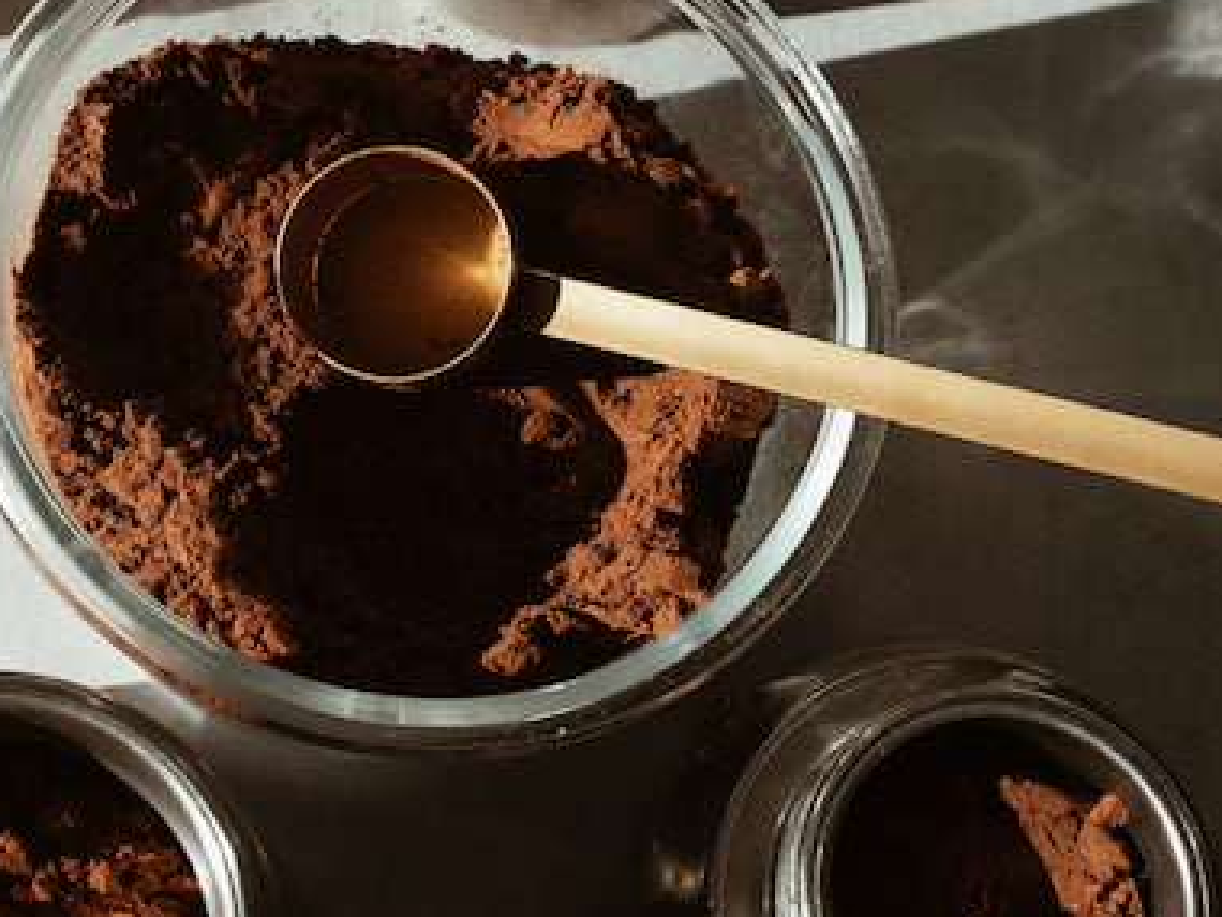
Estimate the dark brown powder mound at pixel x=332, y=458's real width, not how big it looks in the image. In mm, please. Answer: Roughly 122mm.
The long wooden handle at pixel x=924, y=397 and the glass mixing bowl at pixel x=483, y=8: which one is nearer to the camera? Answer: It's the long wooden handle.
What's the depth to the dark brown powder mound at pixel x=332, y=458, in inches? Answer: It's 19.0in away.
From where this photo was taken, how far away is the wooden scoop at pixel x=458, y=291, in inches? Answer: Depth: 18.6in.
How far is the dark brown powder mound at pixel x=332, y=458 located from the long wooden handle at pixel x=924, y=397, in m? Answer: Estimated: 0.095m.
